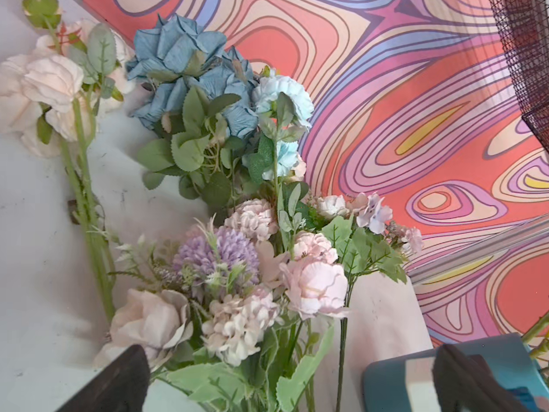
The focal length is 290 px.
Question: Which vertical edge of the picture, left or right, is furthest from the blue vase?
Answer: left

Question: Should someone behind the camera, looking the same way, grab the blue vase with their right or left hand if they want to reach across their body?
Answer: left

